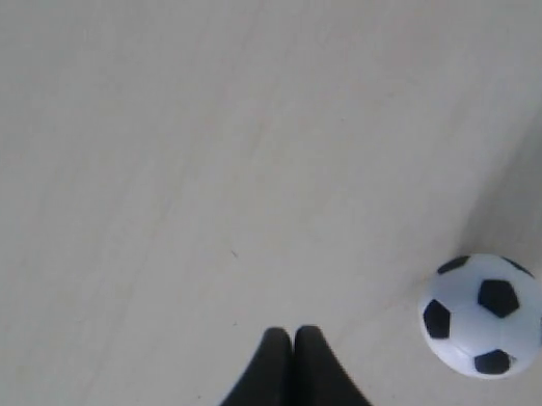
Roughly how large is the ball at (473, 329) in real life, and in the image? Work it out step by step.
True size: about 3.4 cm
Opposite edges: (448, 365), (520, 266)
Size in pixels = sqrt((520 - 448)^2 + (365 - 266)^2) = 122 px
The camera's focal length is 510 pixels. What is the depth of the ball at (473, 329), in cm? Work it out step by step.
Distance = focal length * true size / size in pixels = 510 * 3.4 / 122 = 14.2 cm
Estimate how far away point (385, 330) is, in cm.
17.1
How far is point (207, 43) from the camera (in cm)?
16.0
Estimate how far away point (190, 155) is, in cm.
16.8
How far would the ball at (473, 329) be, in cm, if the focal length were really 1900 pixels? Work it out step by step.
Distance = focal length * true size / size in pixels = 1900 * 3.4 / 122 = 53.0 cm
